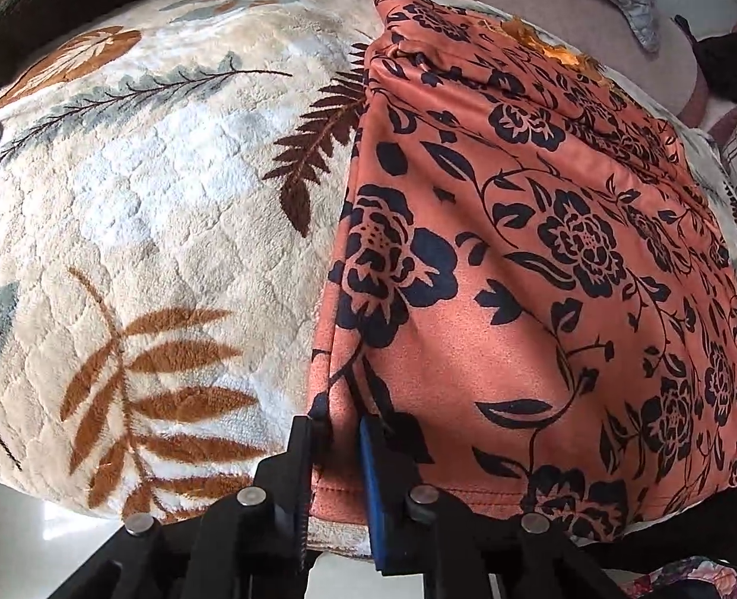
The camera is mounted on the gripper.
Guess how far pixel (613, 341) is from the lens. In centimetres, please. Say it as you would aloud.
sixteen centimetres
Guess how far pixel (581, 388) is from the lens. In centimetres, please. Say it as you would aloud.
fourteen centimetres
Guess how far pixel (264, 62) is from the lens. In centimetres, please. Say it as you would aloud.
nineteen centimetres
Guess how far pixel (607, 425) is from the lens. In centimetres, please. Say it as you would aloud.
fourteen centimetres
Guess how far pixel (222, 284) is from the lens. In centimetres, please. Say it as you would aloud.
thirteen centimetres
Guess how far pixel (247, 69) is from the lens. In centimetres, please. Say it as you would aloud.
nineteen centimetres
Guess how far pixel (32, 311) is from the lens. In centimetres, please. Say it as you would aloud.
ten centimetres
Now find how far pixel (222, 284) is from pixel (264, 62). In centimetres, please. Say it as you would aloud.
sixteen centimetres
